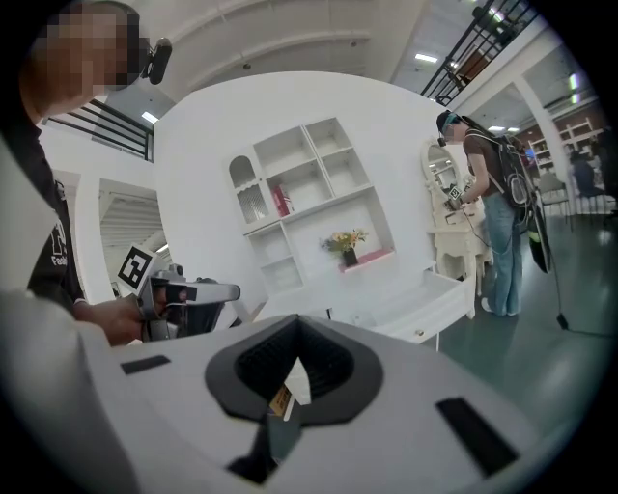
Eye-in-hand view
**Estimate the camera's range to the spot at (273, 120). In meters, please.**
1.132

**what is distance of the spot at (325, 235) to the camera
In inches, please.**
47.4

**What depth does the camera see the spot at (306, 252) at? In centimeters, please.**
122.7

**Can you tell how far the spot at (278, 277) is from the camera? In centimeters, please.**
126.4

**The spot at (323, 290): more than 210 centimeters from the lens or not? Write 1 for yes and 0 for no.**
0

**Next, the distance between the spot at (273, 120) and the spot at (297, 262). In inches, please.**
53.8

